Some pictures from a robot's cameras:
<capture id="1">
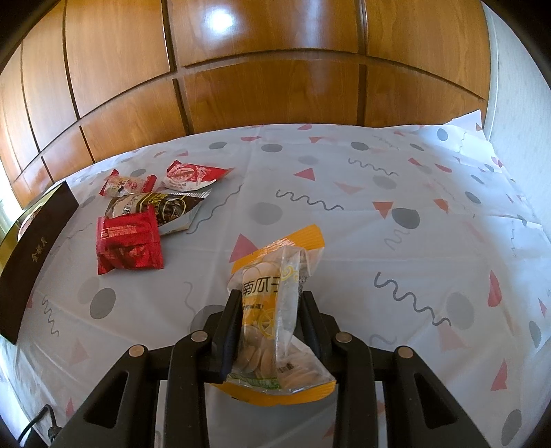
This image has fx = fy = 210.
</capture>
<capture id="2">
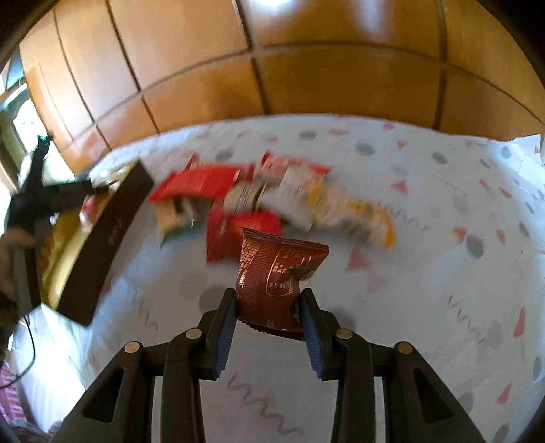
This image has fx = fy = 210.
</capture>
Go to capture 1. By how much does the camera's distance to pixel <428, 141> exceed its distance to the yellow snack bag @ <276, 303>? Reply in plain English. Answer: I'd say 24.0 cm.
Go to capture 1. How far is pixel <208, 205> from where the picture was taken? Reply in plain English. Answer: It's about 20.7 cm away.
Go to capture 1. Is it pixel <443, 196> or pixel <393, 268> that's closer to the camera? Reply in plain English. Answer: pixel <393, 268>
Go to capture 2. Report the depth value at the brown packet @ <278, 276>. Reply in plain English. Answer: 10.0 cm or so.
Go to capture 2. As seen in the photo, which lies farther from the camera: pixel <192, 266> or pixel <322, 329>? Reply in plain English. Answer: Probably pixel <192, 266>.
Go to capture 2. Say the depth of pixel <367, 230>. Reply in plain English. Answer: Approximately 15.9 cm.
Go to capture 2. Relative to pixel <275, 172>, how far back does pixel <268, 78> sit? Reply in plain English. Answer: Looks like 10.0 cm.
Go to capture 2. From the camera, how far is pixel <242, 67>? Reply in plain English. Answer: Roughly 34.3 cm from the viewpoint.
